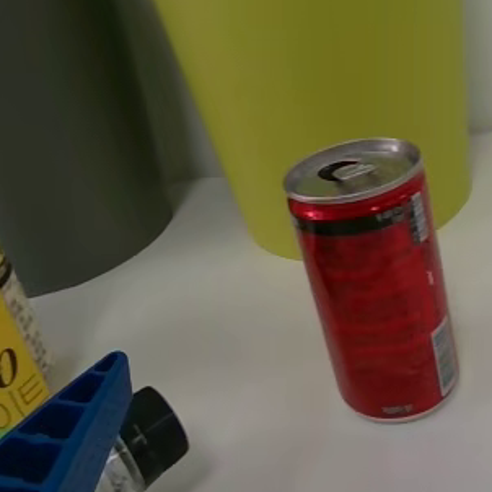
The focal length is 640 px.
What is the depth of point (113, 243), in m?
0.436
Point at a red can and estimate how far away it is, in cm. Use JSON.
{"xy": [365, 233], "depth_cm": 22.0}
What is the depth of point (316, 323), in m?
0.333
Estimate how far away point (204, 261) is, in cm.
42.2
